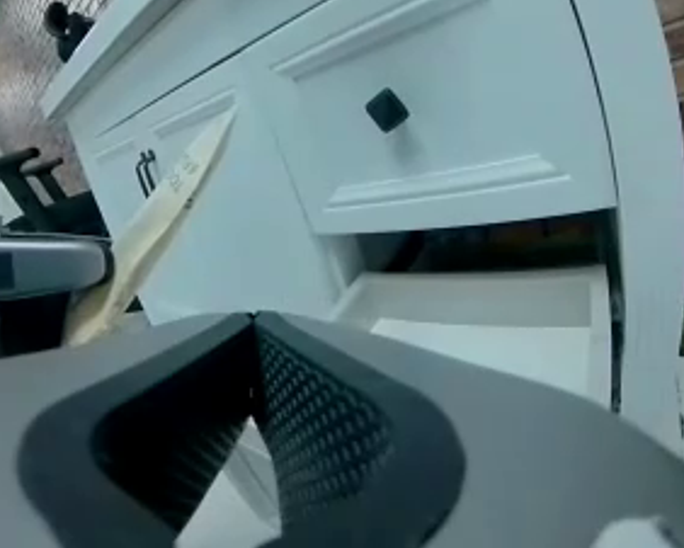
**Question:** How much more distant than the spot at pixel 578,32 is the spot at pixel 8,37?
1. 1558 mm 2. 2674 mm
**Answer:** 1.

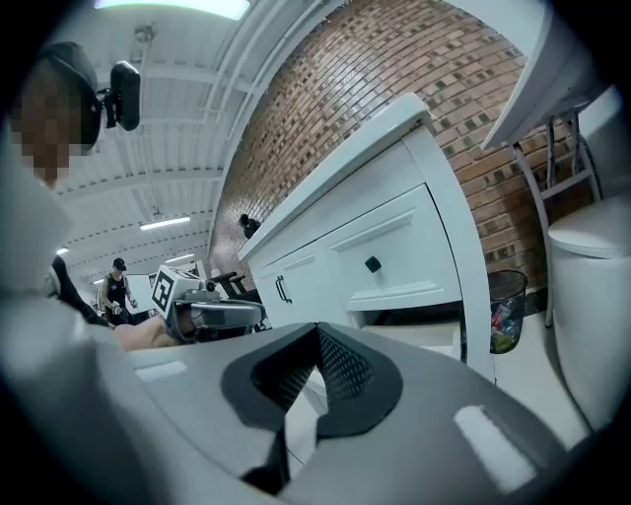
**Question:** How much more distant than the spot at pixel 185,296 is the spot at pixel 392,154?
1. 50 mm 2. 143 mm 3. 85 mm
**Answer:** 1.

